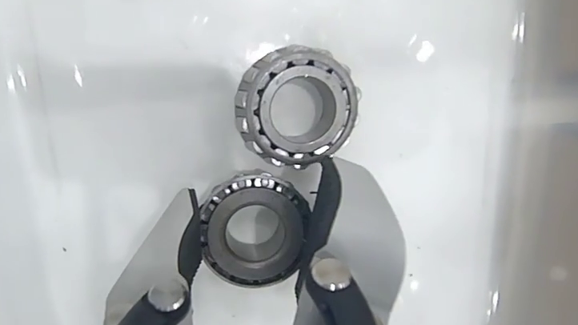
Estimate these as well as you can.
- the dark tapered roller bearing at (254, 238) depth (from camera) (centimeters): 12.8
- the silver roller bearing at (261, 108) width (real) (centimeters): 3.7
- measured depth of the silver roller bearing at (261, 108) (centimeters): 11.4
